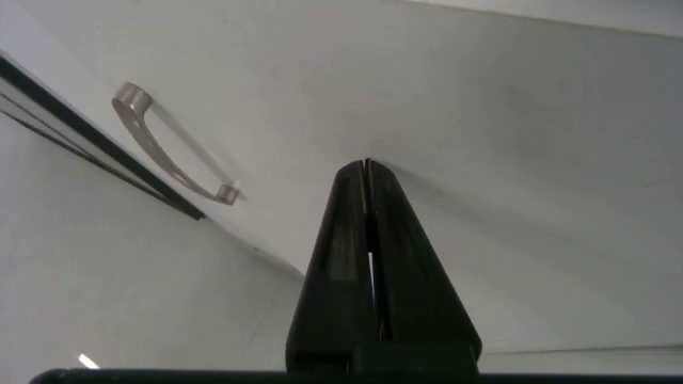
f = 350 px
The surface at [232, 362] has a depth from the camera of 33.0 inches.
